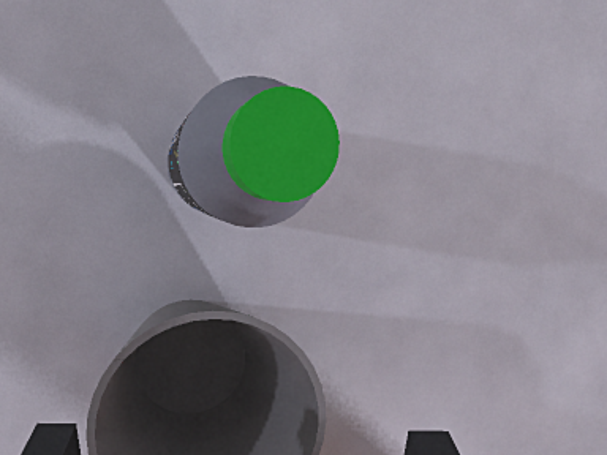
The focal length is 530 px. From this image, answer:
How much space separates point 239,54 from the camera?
0.853ft

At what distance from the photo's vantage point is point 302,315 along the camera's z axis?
28.1 centimetres

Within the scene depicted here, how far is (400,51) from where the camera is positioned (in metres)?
0.285

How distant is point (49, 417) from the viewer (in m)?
0.244

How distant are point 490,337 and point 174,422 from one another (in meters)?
0.186

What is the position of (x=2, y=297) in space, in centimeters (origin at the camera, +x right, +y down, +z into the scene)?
(-14.4, 3.3, 23.4)

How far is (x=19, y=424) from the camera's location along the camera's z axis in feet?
0.786

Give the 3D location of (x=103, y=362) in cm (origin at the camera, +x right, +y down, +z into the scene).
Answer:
(-10.1, 6.8, 25.0)

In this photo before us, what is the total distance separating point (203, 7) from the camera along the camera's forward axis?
0.831 feet

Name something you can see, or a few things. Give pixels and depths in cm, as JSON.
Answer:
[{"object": "cup", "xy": [204, 422], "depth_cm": 25.5}, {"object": "bottle", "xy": [258, 152], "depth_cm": 14.0}]

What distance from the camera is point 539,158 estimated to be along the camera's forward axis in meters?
0.315

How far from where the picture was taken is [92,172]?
243 mm
